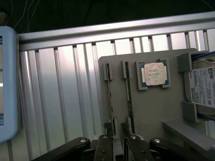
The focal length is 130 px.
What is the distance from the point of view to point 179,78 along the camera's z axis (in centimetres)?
27.0

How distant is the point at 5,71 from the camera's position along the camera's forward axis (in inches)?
9.44

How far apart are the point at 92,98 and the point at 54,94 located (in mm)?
79

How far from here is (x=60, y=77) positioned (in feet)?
0.90

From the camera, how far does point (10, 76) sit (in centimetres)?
24.0

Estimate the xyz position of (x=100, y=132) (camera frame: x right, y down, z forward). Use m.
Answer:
(-0.014, 0.104, 0.271)

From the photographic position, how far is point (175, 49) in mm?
273

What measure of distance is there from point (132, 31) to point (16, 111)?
275 millimetres

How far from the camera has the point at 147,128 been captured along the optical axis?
267mm

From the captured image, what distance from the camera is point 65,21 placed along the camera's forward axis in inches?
43.36

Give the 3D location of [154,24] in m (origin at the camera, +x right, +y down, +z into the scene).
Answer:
(0.100, -0.123, 0.278)

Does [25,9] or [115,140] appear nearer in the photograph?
[115,140]

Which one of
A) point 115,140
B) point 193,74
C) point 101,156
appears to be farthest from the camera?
point 115,140

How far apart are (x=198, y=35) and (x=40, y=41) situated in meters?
0.34

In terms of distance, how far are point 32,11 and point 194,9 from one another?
4.582ft

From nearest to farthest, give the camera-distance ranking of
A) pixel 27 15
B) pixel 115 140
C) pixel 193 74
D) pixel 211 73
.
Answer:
pixel 211 73
pixel 193 74
pixel 115 140
pixel 27 15

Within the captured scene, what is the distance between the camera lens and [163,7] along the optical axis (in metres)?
1.11

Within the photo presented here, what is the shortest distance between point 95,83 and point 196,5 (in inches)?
53.41

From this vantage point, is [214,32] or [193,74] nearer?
[193,74]

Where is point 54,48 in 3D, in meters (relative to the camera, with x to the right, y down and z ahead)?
(-0.112, -0.072, 0.276)

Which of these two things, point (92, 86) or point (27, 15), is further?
point (27, 15)

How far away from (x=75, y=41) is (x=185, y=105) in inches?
10.15

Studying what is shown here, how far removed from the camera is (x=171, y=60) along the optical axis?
10.67 inches
